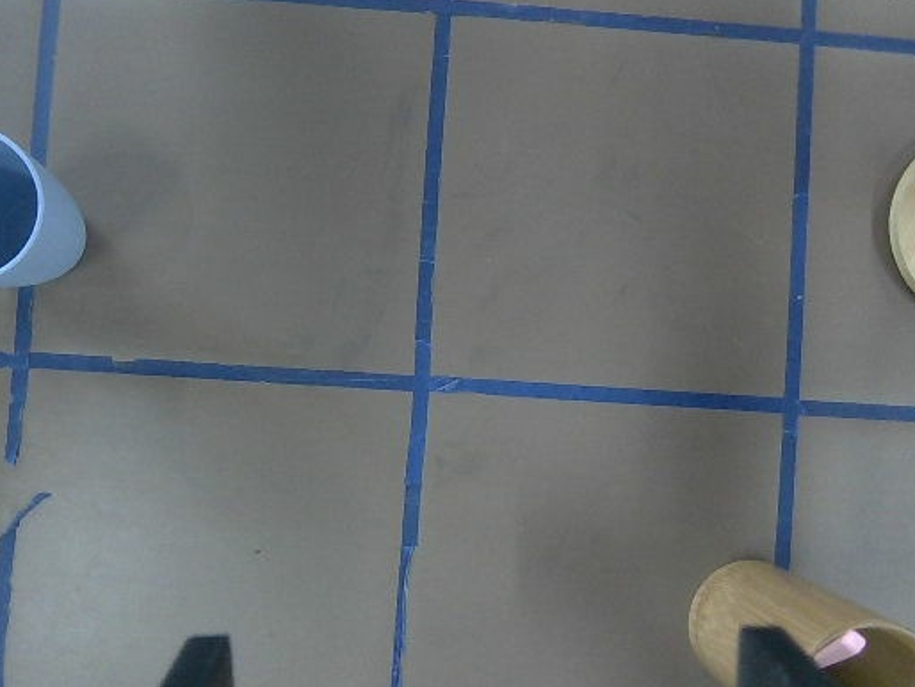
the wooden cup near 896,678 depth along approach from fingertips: 25.9 centimetres
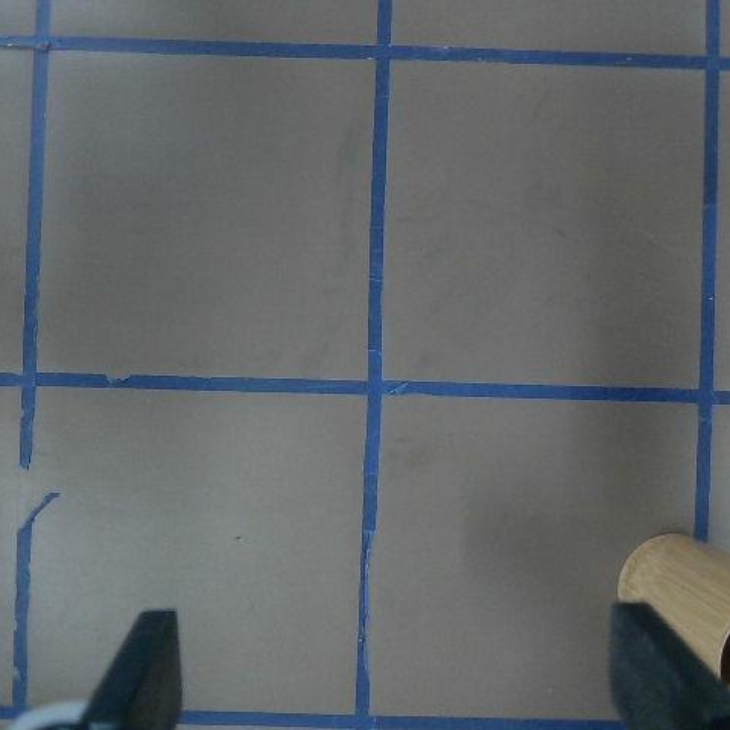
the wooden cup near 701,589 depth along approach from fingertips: 24.7 centimetres
